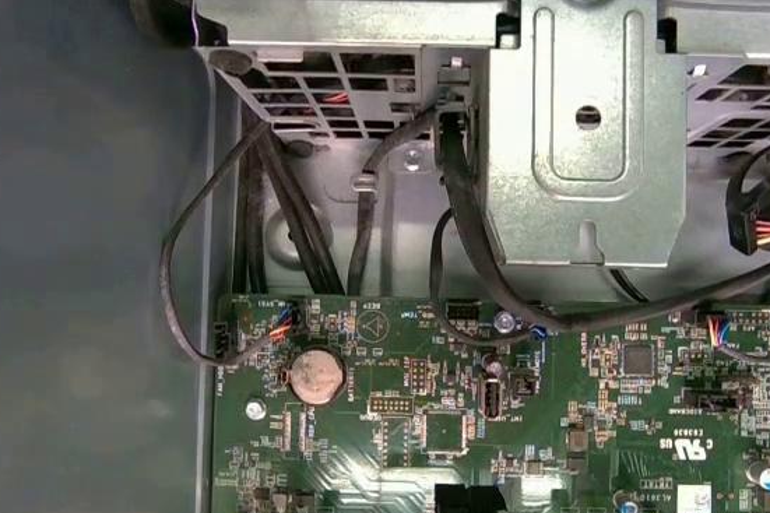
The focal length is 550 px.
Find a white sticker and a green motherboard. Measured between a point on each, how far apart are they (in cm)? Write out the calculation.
White sticker: at (695, 496), depth ≈ 21.0 cm
Green motherboard: at (583, 422), depth ≈ 21.1 cm
Offset in the image plane ≈ 5.2 cm
Depth offset = 21.1 − 21.0 = 0.1 cm
Distance = √(offset in the image plane² + depth offset²) = √(5.2² + 0.1²) = 5.2 cm
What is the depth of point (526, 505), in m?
0.210
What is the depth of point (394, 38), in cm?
13.6
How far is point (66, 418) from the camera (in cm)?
12.7
